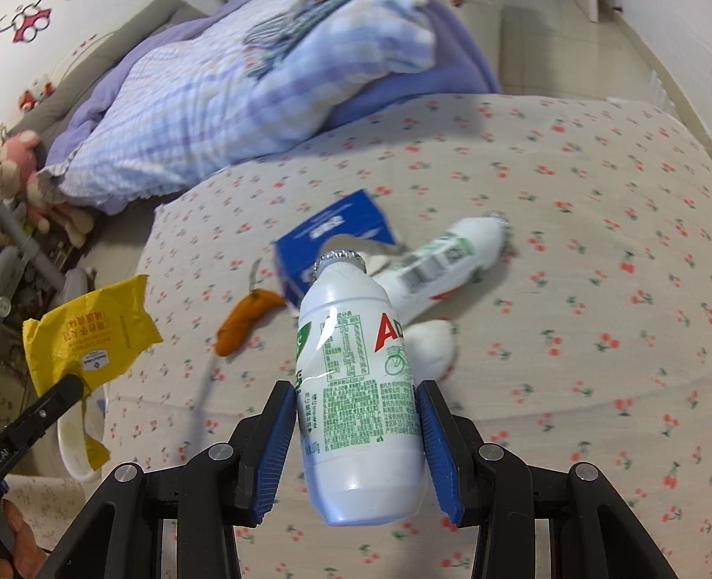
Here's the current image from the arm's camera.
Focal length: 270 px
How far back from the lens is point (423, 264)? Report lengths in centimetres. Return JSON.
Answer:
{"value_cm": 17.1}
What's the spatial distance between point (534, 100) and point (556, 272)? Report lengths in centimetres. Return JSON.
Answer:
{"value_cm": 20.3}
Between point (538, 513) and point (556, 272), which is further from where the shot was taken? Return JSON.
Answer:
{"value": "point (556, 272)"}
Where along the depth axis is point (534, 100), counting from the camera? Report lengths in centimetres. Return JSON.
Answer:
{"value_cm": 22.2}
Which is closest to the camera between point (307, 165) and point (98, 345)? Return JSON.
Answer:
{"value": "point (98, 345)"}
Distance, point (236, 356) to point (423, 264)? Report lengths in centimetres. Return JSON.
Answer:
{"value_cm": 16.6}
How far away from the viewer does point (236, 356) sit? Report lengths in centimetres. Return JSON.
Answer:
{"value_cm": 23.1}
